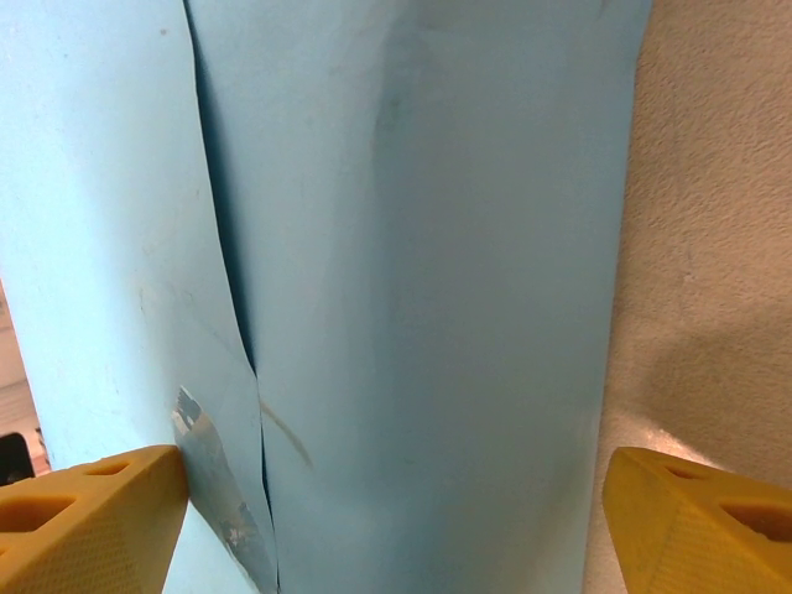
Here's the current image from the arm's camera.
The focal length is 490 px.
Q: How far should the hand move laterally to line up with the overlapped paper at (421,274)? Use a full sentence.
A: The TCP must translate sideways to align with the overlapped paper at (421,274), by 0.3 cm right.
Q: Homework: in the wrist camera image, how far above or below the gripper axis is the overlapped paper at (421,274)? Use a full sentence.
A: In the eye-in-hand camera, the up/down gap between the gripper's aim and the overlapped paper at (421,274) is 4.7 cm up.
